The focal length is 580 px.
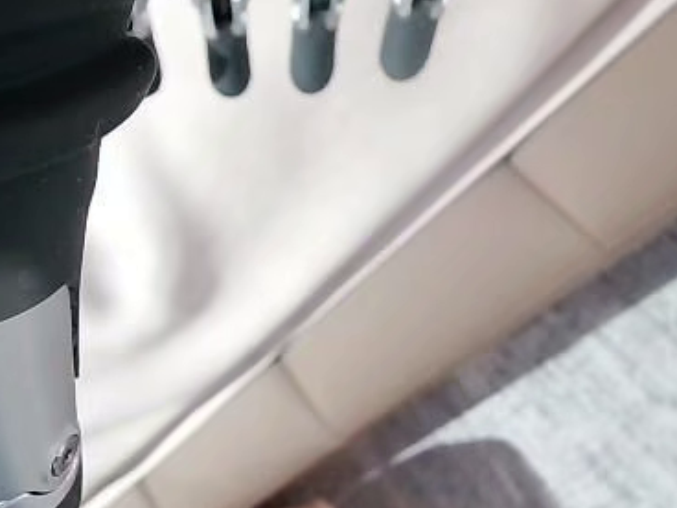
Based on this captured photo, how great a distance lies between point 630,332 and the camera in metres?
0.556

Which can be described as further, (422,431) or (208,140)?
(422,431)

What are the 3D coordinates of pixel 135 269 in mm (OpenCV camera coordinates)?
(-116, 9, 321)

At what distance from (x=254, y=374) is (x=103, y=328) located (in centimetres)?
13.9

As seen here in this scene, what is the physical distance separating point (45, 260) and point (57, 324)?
0.010 m

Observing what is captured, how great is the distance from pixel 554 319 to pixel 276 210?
0.359m

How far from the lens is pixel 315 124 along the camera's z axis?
0.282 m

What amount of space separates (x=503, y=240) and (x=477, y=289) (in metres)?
0.035

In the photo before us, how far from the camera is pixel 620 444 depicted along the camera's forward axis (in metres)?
0.566

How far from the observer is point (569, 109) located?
0.336 meters

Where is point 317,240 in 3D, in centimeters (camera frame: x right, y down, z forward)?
(-1.2, -0.9, 34.0)

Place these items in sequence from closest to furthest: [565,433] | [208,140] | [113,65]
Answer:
1. [113,65]
2. [208,140]
3. [565,433]

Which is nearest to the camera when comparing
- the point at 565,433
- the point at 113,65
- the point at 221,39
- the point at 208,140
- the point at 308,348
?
the point at 113,65

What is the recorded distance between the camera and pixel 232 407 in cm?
46.7

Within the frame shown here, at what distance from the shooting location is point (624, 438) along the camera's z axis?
56.4cm

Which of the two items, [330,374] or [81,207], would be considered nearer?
[81,207]

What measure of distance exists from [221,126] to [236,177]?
30mm

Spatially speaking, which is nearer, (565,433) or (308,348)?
(308,348)

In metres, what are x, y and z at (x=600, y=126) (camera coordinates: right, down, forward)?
(0.135, -0.068, 0.335)

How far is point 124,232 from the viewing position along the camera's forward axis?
12.05 inches

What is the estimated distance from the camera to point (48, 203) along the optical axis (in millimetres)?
57

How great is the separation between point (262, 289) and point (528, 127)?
6.92 inches

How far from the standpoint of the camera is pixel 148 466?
0.520m
